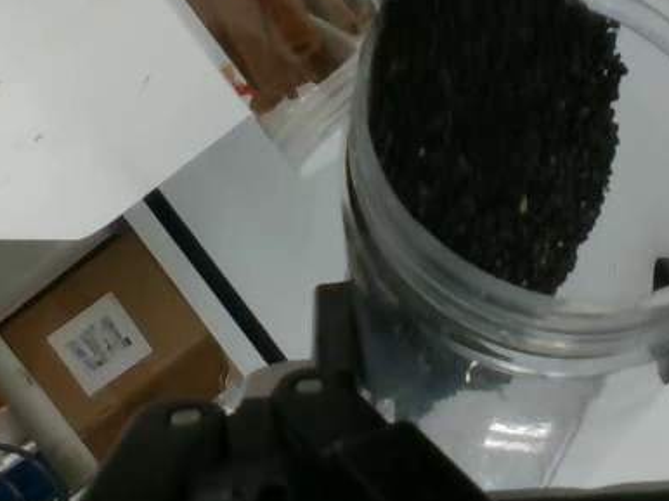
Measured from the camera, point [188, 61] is 609 millimeters away.
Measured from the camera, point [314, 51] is 358 millimeters away.
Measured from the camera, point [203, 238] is 1236 millimeters away.
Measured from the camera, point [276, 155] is 1187 millimeters away.
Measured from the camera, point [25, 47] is 438 millimeters away.
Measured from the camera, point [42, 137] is 556 millimeters away.
